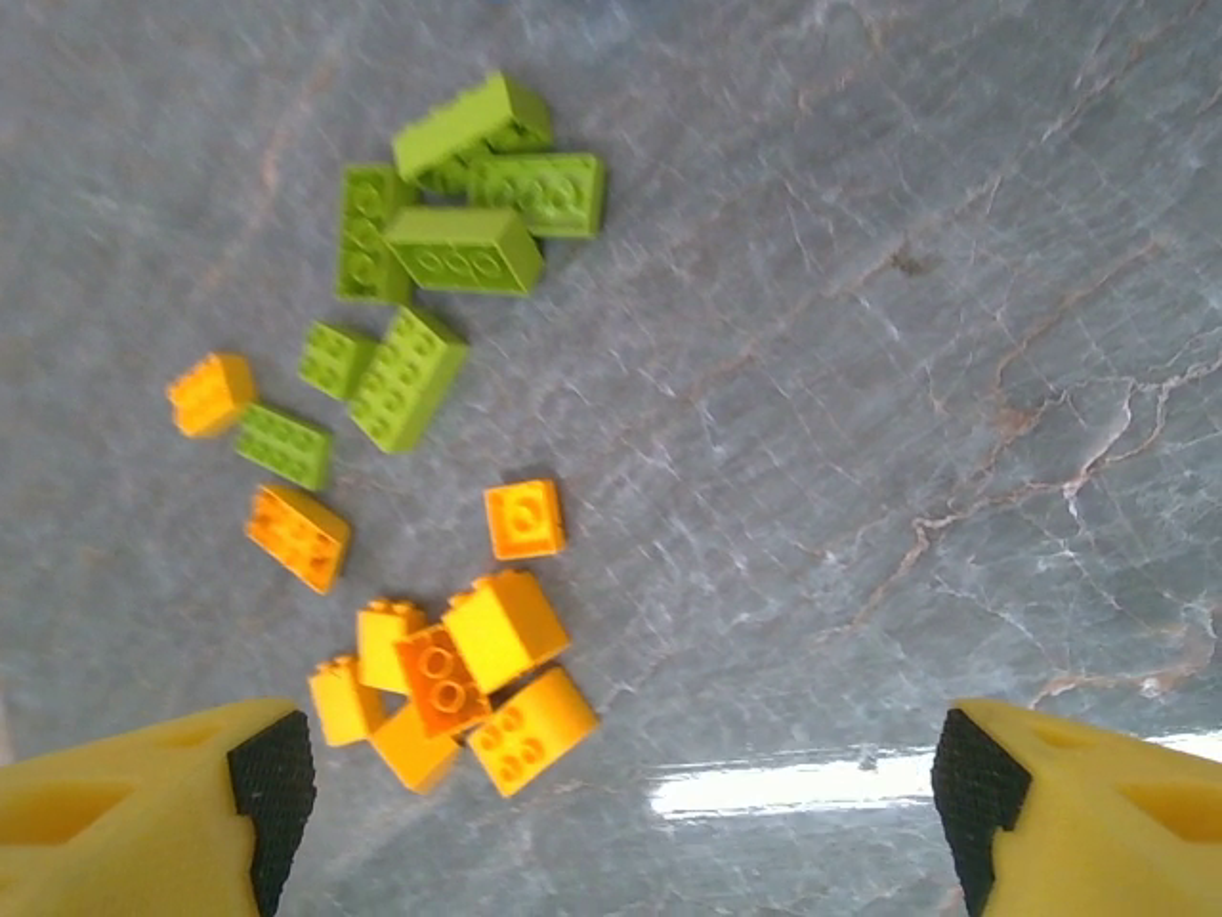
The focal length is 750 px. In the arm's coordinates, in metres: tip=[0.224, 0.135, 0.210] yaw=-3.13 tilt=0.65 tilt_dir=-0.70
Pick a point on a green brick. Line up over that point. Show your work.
Green brick: pixel (464, 249)
Where the gripper would land: (898, 525)
Gap right in the image: about -0.175 m
Gap up in the image: about 0.112 m
Image right, in the arm's axes = (cos(yaw), sin(yaw)) = (cos(-3.13), sin(-3.13)) = (-1.000, -0.012)
Image up, in the arm's axes = (-sin(yaw), cos(yaw)) = (0.012, -1.000)
Move = gap right * image right + gap up * image up = -0.175 * (-1.000, -0.012) + 0.112 * (0.012, -1.000) = (0.176, -0.110) m
Goal = tip + move = (0.224, 0.135) + (0.176, -0.110) = (0.400, 0.025) m
Length of the move = sqrt(0.176^2 + (-0.110)^2) = 0.208 m
Lined up to begin with (within 0.02 m)? 0.208 >= 0.02, so no
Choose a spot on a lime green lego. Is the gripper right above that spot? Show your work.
Lime green lego: pixel (558, 190)
Where the gripper would land: (898, 525)
Gap right in the image: about -0.136 m
Gap up in the image: about 0.136 m
Image right, in the arm's axes = (cos(yaw), sin(yaw)) = (cos(-3.13), sin(-3.13)) = (-1.000, -0.012)
Image up, in the arm's axes = (-sin(yaw), cos(yaw)) = (0.012, -1.000)
Move = gap right * image right + gap up * image up = -0.136 * (-1.000, -0.012) + 0.136 * (0.012, -1.000) = (0.138, -0.134) m
Goal = tip + move = (0.224, 0.135) + (0.138, -0.134) = (0.362, 0.001) m
Length of the move = sqrt(0.138^2 + (-0.134)^2) = 0.192 m
Lined up (within 0.02 m)? 0.192 >= 0.02, so no
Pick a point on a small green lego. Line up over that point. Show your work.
Small green lego: pixel (291, 447)
Where the gripper would land: (898, 525)
Gap right in the image: about -0.311 m
Gap up in the image: about 0.023 m
Image right, in the arm's axes = (cos(yaw), sin(yaw)) = (cos(-3.13), sin(-3.13)) = (-1.000, -0.012)
Image up, in the arm's axes = (-sin(yaw), cos(yaw)) = (0.012, -1.000)
Move = gap right * image right + gap up * image up = -0.311 * (-1.000, -0.012) + 0.023 * (0.012, -1.000) = (0.311, -0.019) m
Goal = tip + move = (0.224, 0.135) + (0.311, -0.019) = (0.535, 0.116) m
Length of the move = sqrt(0.311^2 + (-0.019)^2) = 0.312 m
Lined up to begin with (within 0.02 m)? 0.312 >= 0.02, so no
